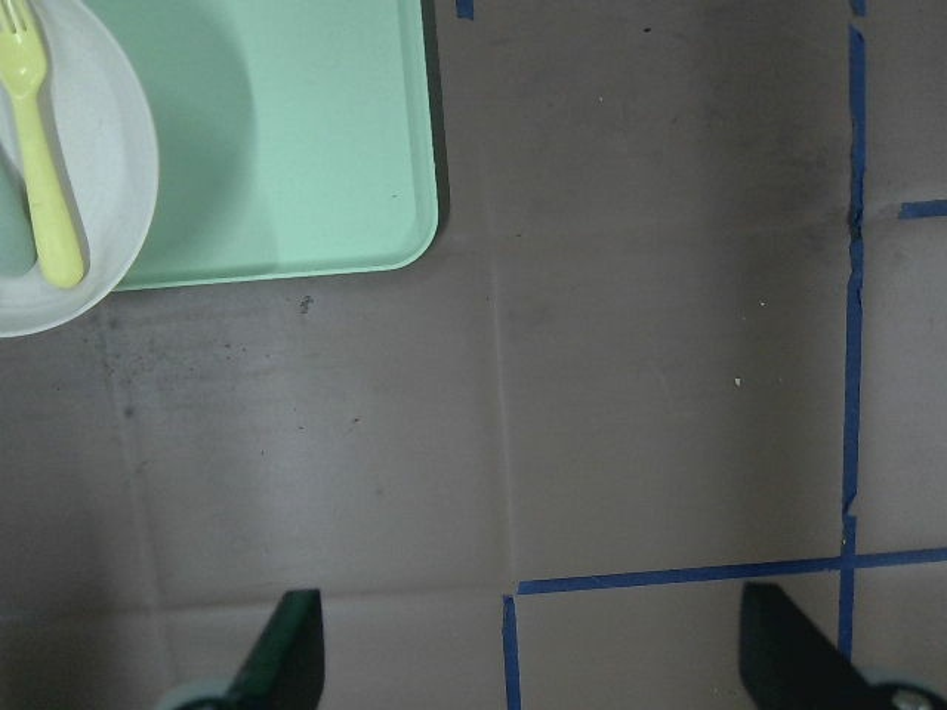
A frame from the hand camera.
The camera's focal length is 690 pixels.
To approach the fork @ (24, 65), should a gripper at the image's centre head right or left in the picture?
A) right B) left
B) left
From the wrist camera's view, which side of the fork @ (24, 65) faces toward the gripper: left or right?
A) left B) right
B) right
